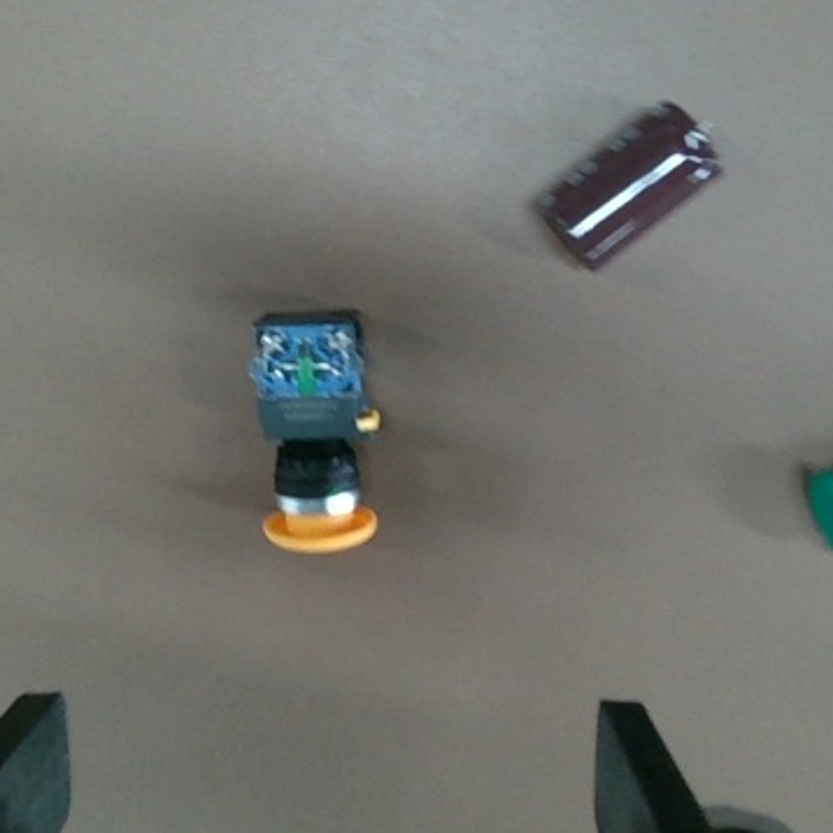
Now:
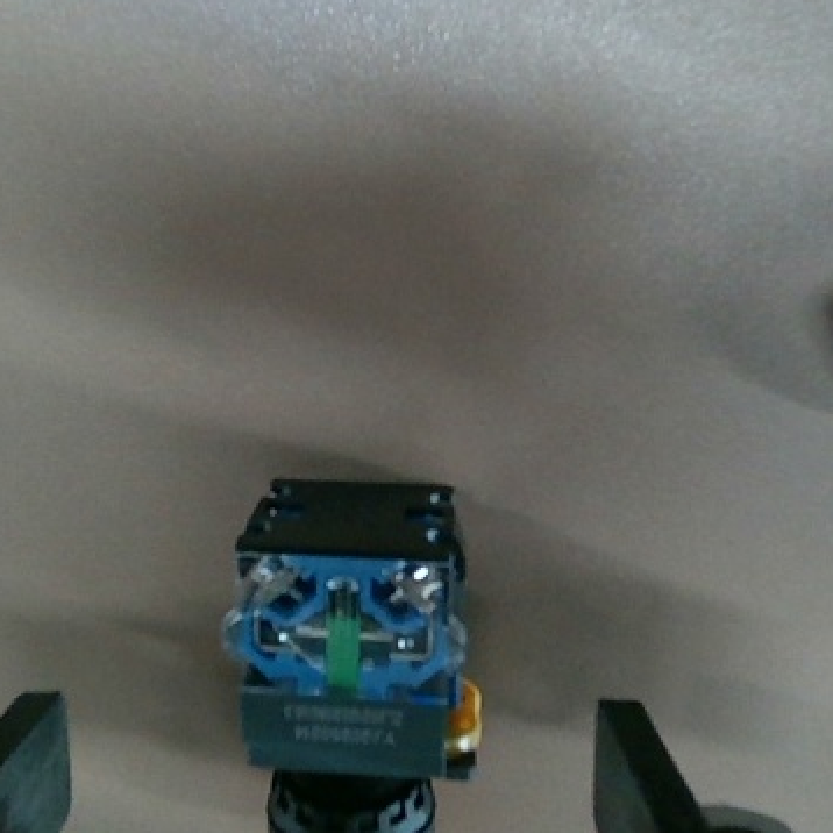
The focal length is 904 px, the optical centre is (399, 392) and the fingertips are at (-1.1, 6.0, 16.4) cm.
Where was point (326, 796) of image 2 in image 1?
[303, 454]
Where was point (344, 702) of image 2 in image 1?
[308, 398]
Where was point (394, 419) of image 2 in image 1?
[326, 281]
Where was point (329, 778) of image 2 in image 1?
[303, 443]
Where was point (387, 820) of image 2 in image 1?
[333, 465]
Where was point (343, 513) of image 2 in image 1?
[302, 316]
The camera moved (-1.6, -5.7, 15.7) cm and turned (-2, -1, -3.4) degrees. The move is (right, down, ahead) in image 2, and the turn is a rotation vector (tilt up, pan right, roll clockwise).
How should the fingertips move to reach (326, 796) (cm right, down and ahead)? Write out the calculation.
Same point in image 1: (303, 454)
Lens distortion: small
Corrected for the turn = (303, 454) rotated by (2, 1, 3.4) degrees = (317, 417)
Disparity in y = 417 − 796 = -379 px
Pixels from centre = 417 − 392 = 25 px
Depth = (focal length × move down − pixels from centre × move ahead) ÷ disparity = (904 × (-5.7) − 25 × 15.7) ÷ (-379) = (-5152.8 − 392.5) ÷ (-379) = -5545.3 ÷ (-379) = 14.6 cm
Right of the camera = (x − centre x) × depth ÷ focal length = (326 − 399) × 14.6 ÷ 904 = -1.2 cm
Down from the camera = (y − centre y) × depth ÷ focal length = (796 − 392) × 14.6 ÷ 904 = 6.5 cm
Offset = (right, down, depth) − fingertips = (-1.2, 6.5, 14.6) − (-1.1, 6.0, 16.4) = (-0.1, 0.5, -1.8) cm
Between the fingers? yes
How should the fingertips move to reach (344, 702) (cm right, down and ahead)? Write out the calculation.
Same point in image 1: (308, 398)
Lens distortion: small
Corrected for the turn = (308, 398) rotated by (2, 1, 3.4) degrees = (325, 362)
Disparity in y = 362 − 702 = -340 px
Pixels from centre = 362 − 392 = -30 px
Depth = (focal length × move down − pixels from centre × move ahead) ÷ disparity = (904 × (-5.7) − (-30) × 15.7) ÷ (-340) = (-5152.8 − (-471)) ÷ (-340) = -4681.8 ÷ (-340) = 13.8 cm
Right of the camera = (x − centre x) × depth ÷ focal length = (344 − 399) × 13.8 ÷ 904 = -0.8 cm
Down from the camera = (y − centre y) × depth ÷ focal length = (702 − 392) × 13.8 ÷ 904 = 4.7 cm
Offset = (right, down, depth) − fingertips = (-0.8, 4.7, 13.8) − (-1.1, 6.0, 16.4) = (0.3, -1.3, -2.6) cm
Between the fingers? maybe
